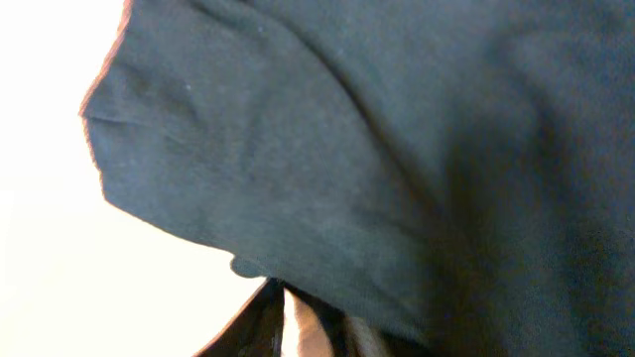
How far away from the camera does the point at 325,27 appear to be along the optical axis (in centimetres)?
11.9

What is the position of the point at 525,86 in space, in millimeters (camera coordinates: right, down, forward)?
(68, -29, 103)

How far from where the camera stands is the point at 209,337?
0.122m

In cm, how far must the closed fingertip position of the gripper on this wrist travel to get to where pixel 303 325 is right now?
2.1

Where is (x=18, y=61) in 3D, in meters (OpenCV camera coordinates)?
(-0.151, -0.059, 0.162)

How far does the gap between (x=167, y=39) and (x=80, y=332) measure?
13.9cm

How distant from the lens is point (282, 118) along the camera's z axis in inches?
4.74

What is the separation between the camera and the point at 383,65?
115 millimetres

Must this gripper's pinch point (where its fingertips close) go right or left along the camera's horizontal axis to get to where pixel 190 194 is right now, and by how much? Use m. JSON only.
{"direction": "left", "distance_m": 0.048}

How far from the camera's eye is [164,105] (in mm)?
133

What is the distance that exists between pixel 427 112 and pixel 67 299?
0.179 m

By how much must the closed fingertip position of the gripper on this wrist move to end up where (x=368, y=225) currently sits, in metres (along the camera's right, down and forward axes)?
(0.018, -0.019, 0.011)

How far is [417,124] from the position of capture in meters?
0.111

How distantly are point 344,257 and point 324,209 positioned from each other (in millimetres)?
17

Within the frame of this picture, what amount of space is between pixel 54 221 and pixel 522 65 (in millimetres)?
207

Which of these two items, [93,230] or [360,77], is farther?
[93,230]

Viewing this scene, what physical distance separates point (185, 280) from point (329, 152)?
0.075m

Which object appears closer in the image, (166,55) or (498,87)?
(498,87)

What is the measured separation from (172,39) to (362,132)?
0.090 metres

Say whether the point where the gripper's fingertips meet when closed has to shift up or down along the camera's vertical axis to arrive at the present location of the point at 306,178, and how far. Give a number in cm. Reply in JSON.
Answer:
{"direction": "up", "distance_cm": 3.5}

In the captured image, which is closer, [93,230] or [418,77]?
[418,77]

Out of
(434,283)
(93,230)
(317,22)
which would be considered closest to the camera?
(434,283)

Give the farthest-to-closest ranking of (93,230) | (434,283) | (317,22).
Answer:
(93,230) → (317,22) → (434,283)

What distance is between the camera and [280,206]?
0.114 meters

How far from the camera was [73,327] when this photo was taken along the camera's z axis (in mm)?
149

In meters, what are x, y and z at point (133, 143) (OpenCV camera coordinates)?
(-0.077, -0.014, 0.137)

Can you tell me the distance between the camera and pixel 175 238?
129 mm
